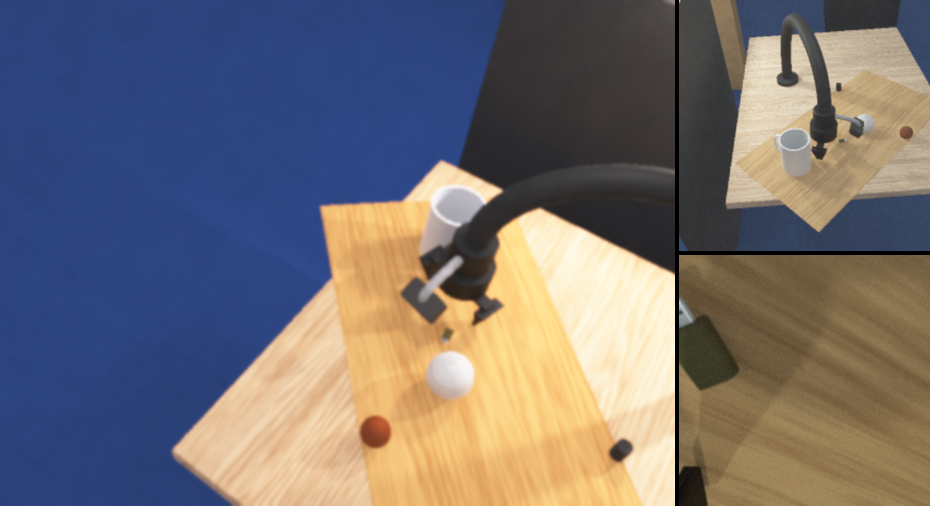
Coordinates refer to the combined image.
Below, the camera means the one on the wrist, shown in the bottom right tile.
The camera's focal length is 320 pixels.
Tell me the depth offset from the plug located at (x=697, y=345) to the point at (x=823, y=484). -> 38 mm.
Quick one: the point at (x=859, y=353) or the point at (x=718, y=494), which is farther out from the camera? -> The point at (x=718, y=494).
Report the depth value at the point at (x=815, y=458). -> 117 mm.
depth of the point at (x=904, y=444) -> 113 mm.
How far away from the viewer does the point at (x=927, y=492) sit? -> 126 mm.
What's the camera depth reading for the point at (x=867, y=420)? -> 108 mm.
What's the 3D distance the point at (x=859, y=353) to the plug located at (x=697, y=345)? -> 46 mm.
